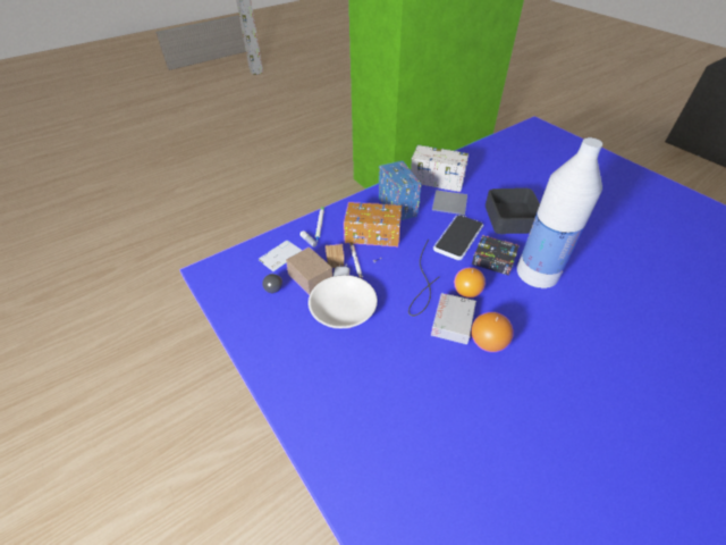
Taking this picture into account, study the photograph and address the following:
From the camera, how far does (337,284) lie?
0.885m

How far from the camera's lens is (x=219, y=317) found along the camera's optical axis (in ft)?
2.786

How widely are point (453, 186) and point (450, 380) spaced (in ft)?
1.878

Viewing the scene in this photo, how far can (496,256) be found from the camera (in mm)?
926

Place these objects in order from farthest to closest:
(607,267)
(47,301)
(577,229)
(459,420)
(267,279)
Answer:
(47,301) → (607,267) → (267,279) → (577,229) → (459,420)

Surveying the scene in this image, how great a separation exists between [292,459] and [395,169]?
0.681 m

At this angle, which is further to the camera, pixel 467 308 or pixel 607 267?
pixel 607 267

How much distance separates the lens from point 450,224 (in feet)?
3.377

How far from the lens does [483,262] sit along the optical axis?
3.039 feet

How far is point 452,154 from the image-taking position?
1120 mm

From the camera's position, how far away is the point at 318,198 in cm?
229.9

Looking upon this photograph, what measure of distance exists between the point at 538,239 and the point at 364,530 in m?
0.593

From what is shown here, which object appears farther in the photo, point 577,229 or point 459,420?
point 577,229

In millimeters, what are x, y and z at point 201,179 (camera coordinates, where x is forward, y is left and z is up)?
(2426, 922, 527)

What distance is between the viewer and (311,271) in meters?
0.868

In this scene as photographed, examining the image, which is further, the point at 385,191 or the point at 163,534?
the point at 163,534

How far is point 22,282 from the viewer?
6.195 feet

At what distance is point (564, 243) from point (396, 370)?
398mm

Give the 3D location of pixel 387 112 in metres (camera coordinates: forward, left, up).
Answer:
(1.889, -0.108, 0.708)

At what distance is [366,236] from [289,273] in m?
0.195

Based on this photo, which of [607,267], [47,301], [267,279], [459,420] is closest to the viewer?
[459,420]

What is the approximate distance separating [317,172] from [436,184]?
1452 mm

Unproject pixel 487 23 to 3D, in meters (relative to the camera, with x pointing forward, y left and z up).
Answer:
(1.838, -0.537, 1.076)
